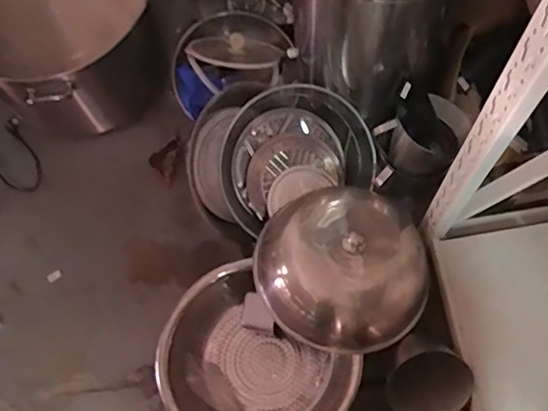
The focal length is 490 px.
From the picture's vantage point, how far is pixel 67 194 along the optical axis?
69.37 inches

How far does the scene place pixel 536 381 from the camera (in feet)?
4.21

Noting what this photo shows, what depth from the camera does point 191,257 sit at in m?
1.69

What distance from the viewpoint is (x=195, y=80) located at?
168.2 cm

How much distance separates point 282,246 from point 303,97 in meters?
0.50

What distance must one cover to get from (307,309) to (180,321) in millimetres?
370

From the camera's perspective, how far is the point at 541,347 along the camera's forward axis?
1314 millimetres

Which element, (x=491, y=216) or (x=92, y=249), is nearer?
(x=491, y=216)

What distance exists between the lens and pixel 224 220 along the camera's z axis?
165.2 cm

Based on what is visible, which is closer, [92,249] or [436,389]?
[436,389]

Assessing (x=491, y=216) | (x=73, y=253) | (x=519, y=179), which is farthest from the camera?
(x=73, y=253)

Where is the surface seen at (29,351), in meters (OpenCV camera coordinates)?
(-0.730, 0.451, 1.567)

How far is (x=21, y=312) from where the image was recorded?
5.257 feet

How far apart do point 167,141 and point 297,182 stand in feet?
1.60

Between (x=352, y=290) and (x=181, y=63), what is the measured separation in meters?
0.89

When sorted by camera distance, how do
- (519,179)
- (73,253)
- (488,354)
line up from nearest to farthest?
(519,179) → (488,354) → (73,253)

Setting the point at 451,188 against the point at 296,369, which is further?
the point at 296,369

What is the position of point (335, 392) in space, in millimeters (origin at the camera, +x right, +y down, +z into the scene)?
(173, 527, 1328)

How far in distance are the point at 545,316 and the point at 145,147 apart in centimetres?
139.4

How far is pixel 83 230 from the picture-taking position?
5.624 feet

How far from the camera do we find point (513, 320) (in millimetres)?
1368

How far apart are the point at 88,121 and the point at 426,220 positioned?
1135 mm

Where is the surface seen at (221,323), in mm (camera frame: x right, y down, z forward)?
(-158, 365, 1520)
